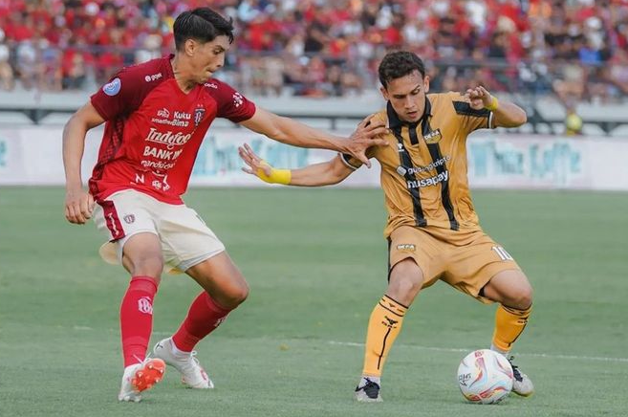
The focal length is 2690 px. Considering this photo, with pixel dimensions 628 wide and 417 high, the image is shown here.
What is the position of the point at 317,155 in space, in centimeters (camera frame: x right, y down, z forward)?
(7, -102, 5156)

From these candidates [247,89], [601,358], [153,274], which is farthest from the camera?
[247,89]

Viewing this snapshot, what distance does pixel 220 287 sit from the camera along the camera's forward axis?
15524 millimetres

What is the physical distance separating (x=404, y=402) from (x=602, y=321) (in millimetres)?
10082

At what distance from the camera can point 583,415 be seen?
14.3 meters

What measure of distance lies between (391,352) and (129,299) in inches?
274

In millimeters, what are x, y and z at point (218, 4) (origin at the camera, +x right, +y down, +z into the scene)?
(-2199, -4694, 61950)

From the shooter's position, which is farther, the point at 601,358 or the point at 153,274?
the point at 601,358

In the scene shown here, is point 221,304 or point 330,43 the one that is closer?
point 221,304

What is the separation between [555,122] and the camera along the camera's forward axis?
195 feet

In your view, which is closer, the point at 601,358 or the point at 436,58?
the point at 601,358

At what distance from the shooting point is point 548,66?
59118mm

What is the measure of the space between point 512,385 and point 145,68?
2827 millimetres

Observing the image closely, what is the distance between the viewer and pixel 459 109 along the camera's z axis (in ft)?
53.6

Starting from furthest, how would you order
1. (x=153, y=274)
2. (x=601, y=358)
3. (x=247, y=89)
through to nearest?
(x=247, y=89) → (x=601, y=358) → (x=153, y=274)

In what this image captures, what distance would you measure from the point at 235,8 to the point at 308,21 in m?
1.72

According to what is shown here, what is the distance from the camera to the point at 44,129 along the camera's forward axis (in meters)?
50.7

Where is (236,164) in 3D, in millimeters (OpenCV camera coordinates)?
(-1509, -866, 52474)

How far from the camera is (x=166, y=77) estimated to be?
15136 millimetres

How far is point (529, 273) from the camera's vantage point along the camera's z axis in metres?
31.4

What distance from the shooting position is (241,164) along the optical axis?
2063 inches

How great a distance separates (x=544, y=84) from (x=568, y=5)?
29.1 feet

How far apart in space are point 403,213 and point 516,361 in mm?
4176
